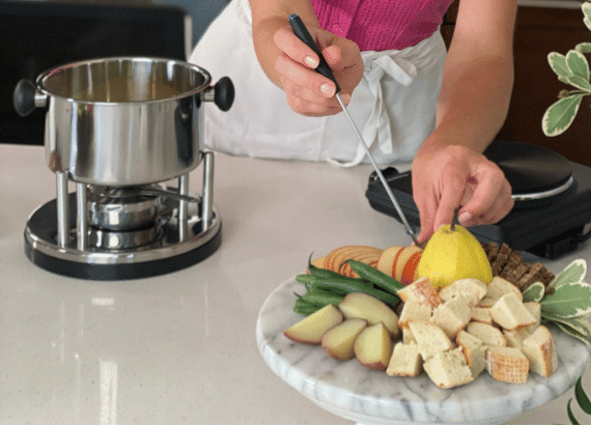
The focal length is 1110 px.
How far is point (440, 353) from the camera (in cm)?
90.0
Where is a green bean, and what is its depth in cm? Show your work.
Location: (355, 288)
Endpoints: (312, 281), (399, 299)
Apparent span = √((399 - 312)² + (299 - 281)²) = 89 px
True span ≈ 8.0 cm
Distance = focal length · true span / apparent span = 1110 · 8.0 / 89 = 99.8 cm
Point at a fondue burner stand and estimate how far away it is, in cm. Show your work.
Location: (124, 229)
Endpoints: (25, 239), (218, 219)
Apparent span = √((218 - 25)² + (239 - 219)²) = 194 px
True span ≈ 22.7 cm
Distance = focal length · true span / apparent span = 1110 · 22.7 / 194 = 129.9 cm
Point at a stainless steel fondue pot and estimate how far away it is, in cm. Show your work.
Location: (123, 167)
Endpoints: (115, 279), (132, 57)
Apparent span = √((132 - 115)² + (279 - 57)²) = 223 px
True span ≈ 25.7 cm
Distance = focal length · true span / apparent span = 1110 · 25.7 / 223 = 127.9 cm
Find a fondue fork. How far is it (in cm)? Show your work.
Location: (329, 74)
Endpoints: (291, 13), (418, 244)
Apparent span = √((418 - 291)² + (244 - 13)²) = 264 px
True span ≈ 26.8 cm
Distance = focal length · true span / apparent span = 1110 · 26.8 / 264 = 112.7 cm
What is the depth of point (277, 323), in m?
0.972
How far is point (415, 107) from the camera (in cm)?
173.5
